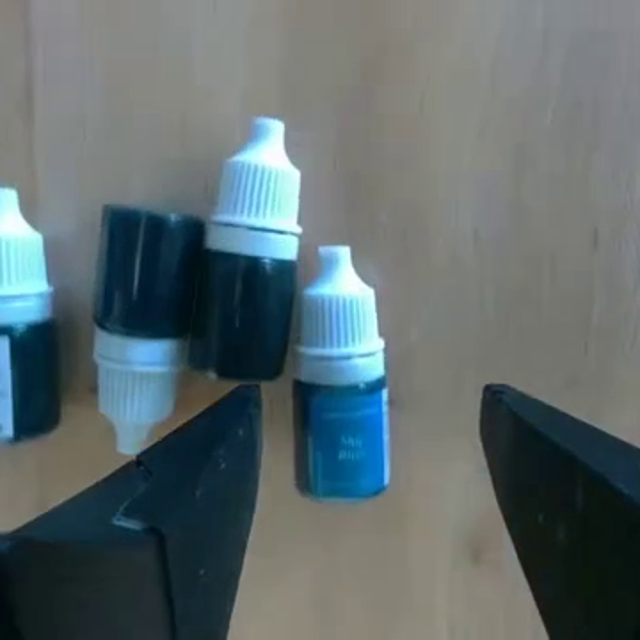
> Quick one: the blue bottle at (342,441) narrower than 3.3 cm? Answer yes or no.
Yes.
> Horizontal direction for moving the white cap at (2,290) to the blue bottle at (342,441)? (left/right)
right
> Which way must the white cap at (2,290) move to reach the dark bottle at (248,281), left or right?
right
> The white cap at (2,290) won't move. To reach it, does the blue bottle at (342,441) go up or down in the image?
up
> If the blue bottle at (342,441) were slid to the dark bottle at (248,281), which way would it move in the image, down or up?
up
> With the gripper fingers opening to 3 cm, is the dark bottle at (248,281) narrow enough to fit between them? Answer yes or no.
Yes.
